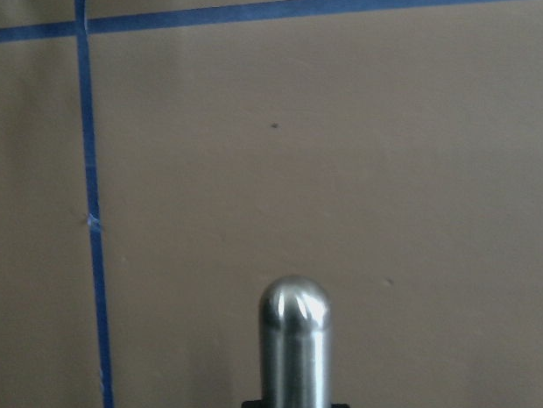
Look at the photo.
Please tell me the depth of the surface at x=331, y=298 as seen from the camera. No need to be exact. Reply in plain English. About 256 mm from the camera.
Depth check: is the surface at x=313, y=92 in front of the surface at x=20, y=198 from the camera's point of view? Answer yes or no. yes
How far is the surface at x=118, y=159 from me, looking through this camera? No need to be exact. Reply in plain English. I'd say 284 mm.
